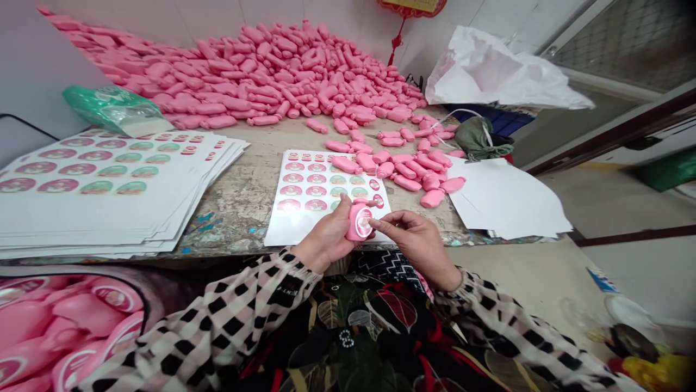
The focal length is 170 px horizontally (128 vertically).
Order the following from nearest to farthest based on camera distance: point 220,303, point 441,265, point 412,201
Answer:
point 220,303
point 441,265
point 412,201

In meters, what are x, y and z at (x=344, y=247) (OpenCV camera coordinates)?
(-0.011, 0.097, 0.240)

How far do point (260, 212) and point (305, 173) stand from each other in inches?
6.00

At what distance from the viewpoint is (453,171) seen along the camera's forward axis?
1.740ft

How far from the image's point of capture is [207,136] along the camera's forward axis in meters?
0.422

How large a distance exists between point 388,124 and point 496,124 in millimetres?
740

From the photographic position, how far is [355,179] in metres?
0.429

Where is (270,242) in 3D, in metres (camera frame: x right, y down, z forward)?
(-0.141, 0.111, 0.296)

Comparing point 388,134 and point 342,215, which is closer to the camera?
point 342,215

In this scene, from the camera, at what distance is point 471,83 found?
2.629 ft

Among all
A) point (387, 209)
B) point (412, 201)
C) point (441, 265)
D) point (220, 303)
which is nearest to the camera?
point (220, 303)

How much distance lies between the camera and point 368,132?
24.23 inches

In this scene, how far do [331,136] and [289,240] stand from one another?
0.426 m

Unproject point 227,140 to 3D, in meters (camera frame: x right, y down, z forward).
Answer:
(-0.310, -0.179, 0.426)

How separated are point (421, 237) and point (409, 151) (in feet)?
1.472

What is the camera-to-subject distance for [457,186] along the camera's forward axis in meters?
0.470

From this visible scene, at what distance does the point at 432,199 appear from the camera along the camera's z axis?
41.8 cm

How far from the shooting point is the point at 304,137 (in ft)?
1.718

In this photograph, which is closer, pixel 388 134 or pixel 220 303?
pixel 220 303

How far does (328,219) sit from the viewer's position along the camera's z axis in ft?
0.790

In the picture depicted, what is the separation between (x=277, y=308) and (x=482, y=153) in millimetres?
745

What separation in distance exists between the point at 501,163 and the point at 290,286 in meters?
0.722

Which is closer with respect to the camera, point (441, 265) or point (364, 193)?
point (441, 265)
